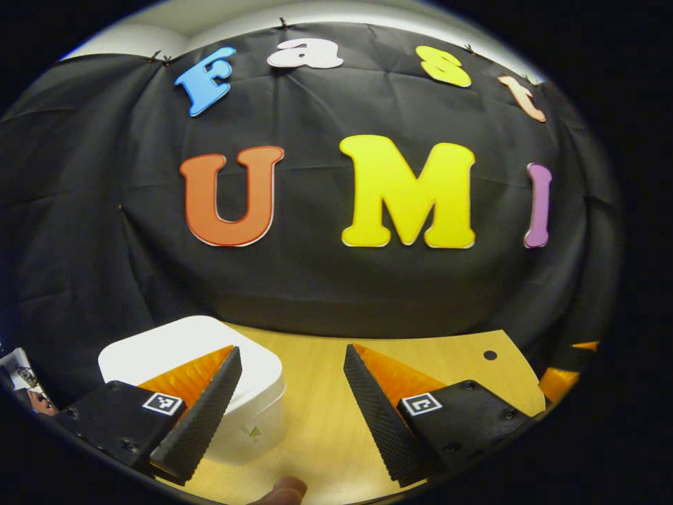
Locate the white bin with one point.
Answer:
(245, 414)

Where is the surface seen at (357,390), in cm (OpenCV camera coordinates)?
(1.6, 9.1, 10.9)

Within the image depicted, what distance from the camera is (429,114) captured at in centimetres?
51.1

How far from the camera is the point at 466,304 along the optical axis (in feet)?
1.866

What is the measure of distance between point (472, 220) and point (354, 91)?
1.772 feet

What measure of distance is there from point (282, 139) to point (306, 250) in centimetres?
35.2

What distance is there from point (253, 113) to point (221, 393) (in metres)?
0.734

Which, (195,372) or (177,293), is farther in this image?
(177,293)

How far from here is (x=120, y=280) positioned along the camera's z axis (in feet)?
1.568

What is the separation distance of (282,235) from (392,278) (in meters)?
0.302

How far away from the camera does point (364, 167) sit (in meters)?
0.522

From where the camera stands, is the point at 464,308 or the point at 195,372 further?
the point at 464,308

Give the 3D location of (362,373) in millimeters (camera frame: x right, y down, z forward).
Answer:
(17, 75, 107)

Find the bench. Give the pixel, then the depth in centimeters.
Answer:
[413,358], 57.8 centimeters

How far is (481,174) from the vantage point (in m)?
0.523

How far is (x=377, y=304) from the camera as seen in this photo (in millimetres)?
562

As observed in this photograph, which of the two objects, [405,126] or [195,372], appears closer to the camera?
[195,372]

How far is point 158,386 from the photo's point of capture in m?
0.062

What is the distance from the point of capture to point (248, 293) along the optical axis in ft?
1.849
